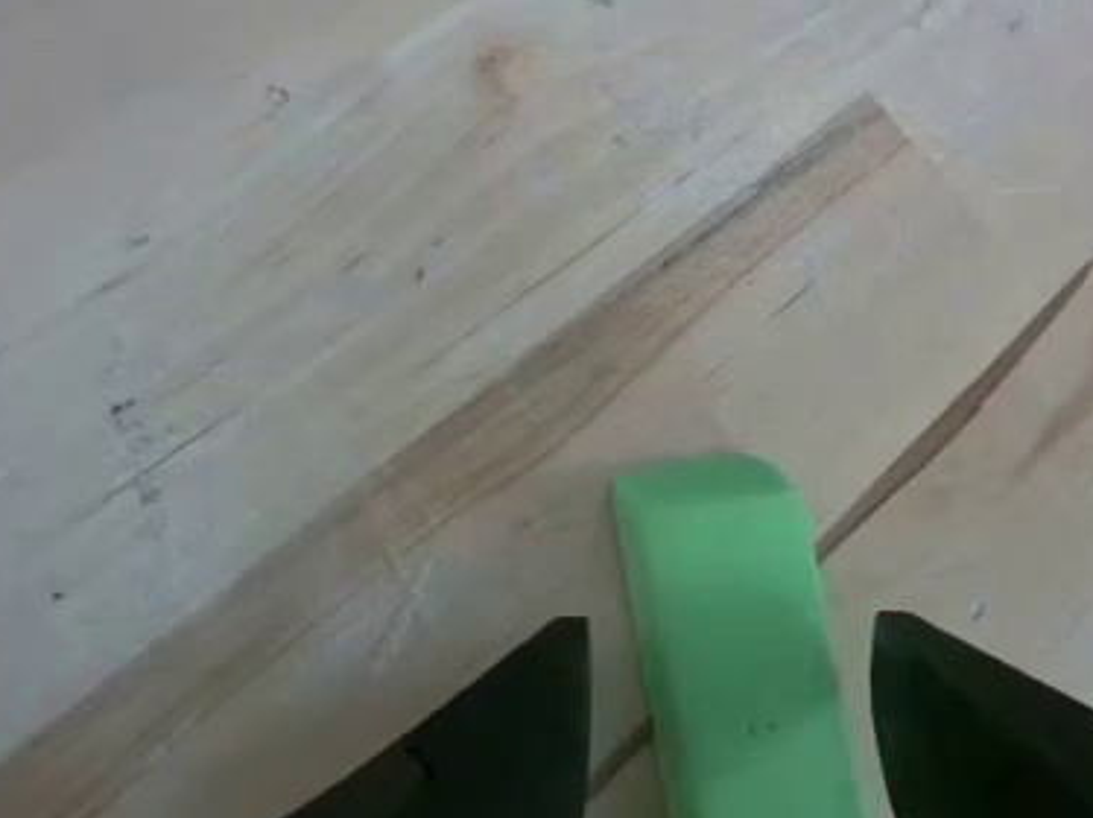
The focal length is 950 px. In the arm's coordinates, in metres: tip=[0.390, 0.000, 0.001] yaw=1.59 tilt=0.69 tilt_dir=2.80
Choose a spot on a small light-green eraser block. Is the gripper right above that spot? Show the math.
Small light-green eraser block: at (746, 714)
Spot straight below the gripper: (749, 664)
Offset right in the image ≈ -0.003 m
Offset up in the image ≈ -0.006 m
Image right, in the arm's axes = (cos(yaw), sin(yaw)) = (cos(1.59), sin(1.59)) = (-0.019, 1.000)
Image up, in the arm's axes = (-sin(yaw), cos(yaw)) = (-1.000, -0.019)
Move = offset right * image right + offset up * image up = -0.003 * (-0.019, 1.000) + (-0.006) * (-1.000, -0.019) = (0.006, -0.003) m
Target = tip + move = (0.390, 0.000) + (0.006, -0.003) = (0.396, -0.003) m
Length of the move = sqrt(0.006^2 + (-0.003)^2) = 0.007 m
Lined up (within 0.02 m)? 0.007 < 0.02, so yes
